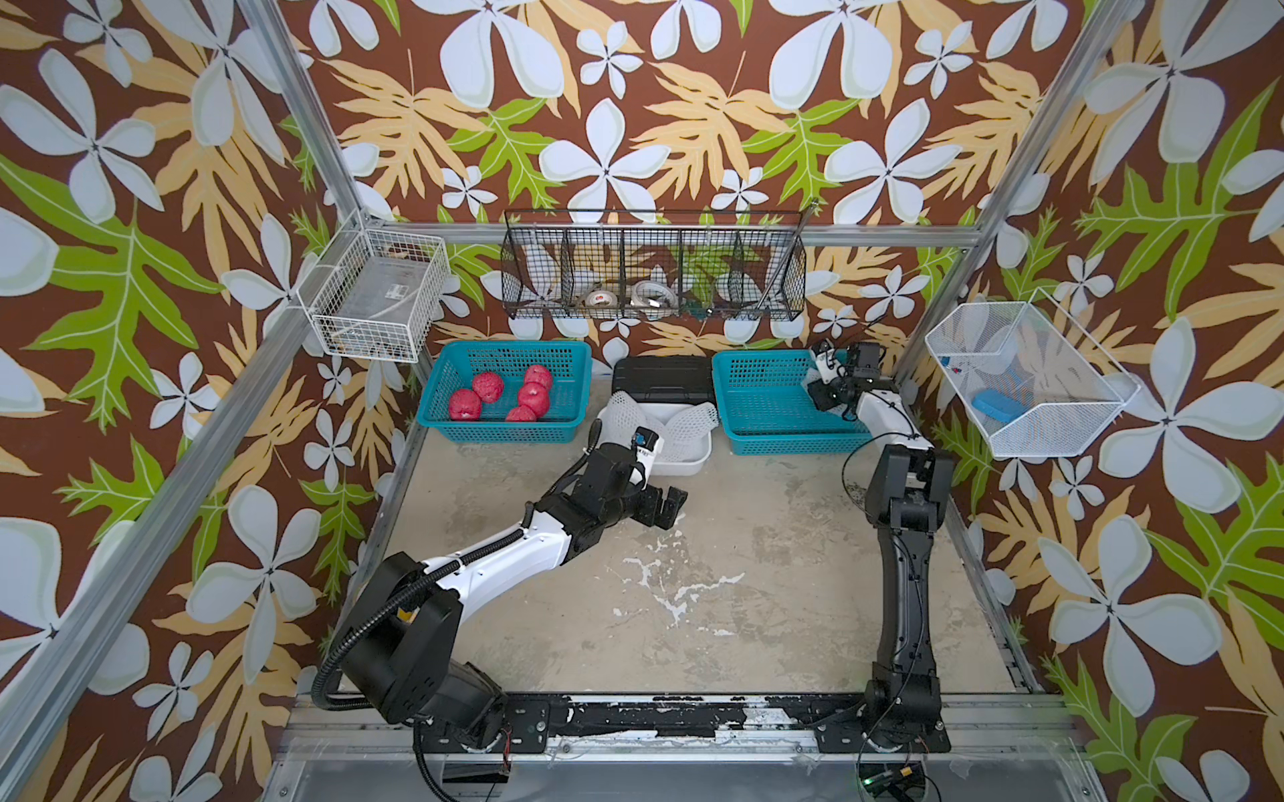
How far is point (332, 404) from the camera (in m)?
0.872
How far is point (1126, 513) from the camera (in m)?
0.670
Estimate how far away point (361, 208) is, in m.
0.918
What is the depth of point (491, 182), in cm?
88.7
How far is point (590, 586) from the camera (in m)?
0.904
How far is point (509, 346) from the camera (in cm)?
116.0
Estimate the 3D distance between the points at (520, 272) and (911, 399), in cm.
98.7
